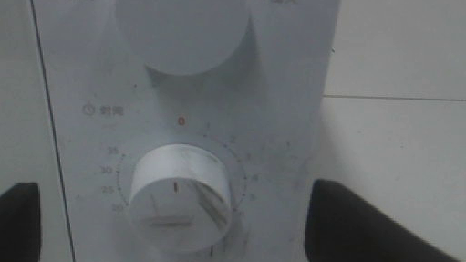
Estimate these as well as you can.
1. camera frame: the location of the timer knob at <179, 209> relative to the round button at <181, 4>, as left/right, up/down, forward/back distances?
Left by 0.000 meters, down by 0.063 meters, forward by 0.037 meters.
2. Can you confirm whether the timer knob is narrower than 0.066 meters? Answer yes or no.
Yes.
